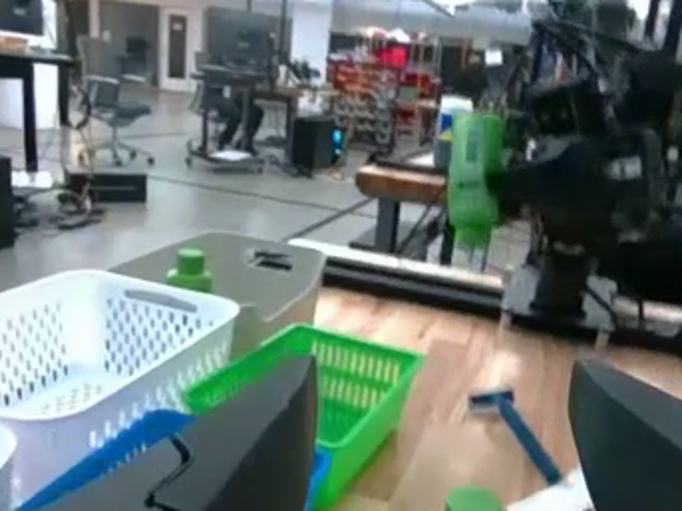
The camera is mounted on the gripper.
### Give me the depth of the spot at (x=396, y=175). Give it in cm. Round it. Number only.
172

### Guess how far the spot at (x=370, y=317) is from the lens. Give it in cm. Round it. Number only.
72

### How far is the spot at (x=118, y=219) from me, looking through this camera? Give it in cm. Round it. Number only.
414

